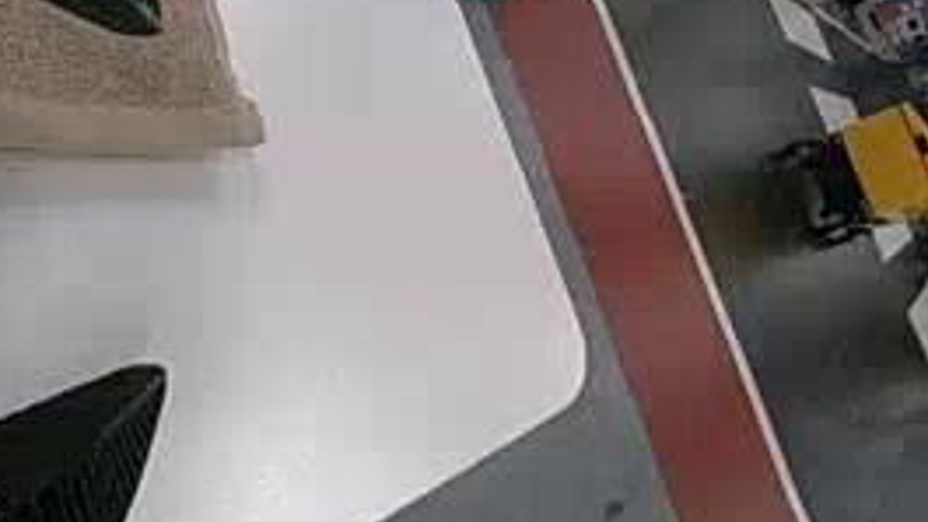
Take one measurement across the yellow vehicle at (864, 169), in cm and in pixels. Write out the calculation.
Real size ≈ 55.0 cm
Opposite edges: (849, 127), (884, 222)
Size in the image = sqrt((884 - 849)^2 + (222 - 127)^2) = 101 px
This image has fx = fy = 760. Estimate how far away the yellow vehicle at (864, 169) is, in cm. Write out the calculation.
Depth = focal length * real size / size in the image = 760 * 55.0 / 101 = 413.9 cm
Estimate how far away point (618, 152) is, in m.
2.677
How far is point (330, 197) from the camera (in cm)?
30.8
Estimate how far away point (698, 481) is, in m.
2.198
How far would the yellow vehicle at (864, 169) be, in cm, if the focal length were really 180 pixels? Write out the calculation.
Depth = focal length * real size / size in the image = 180 * 55.0 / 101 = 98.0 cm
